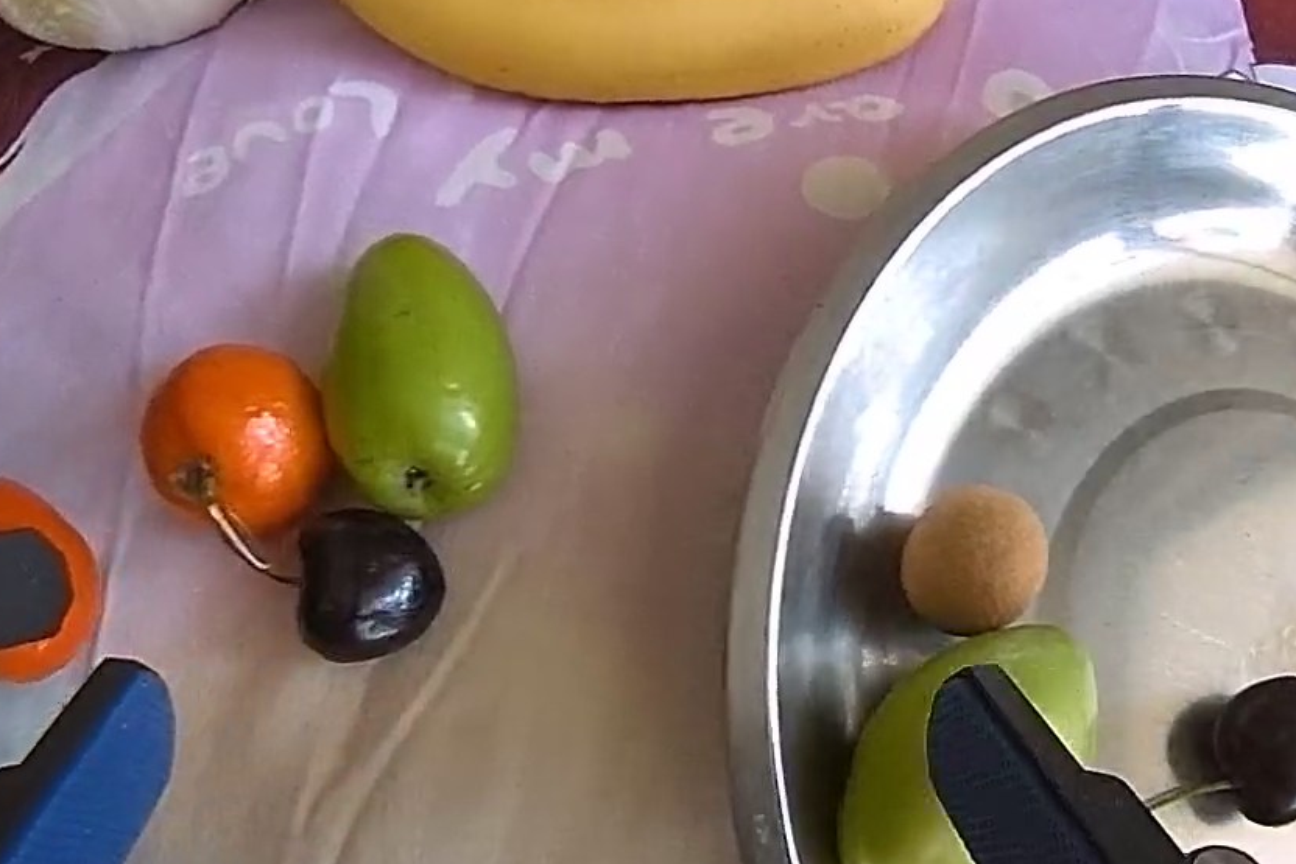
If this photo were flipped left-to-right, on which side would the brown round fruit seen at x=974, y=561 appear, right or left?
left
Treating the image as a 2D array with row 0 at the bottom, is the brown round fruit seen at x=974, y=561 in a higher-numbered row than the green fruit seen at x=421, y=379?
no
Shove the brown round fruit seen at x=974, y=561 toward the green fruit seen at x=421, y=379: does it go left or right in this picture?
left
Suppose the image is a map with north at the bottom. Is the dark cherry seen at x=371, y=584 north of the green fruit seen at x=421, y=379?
yes
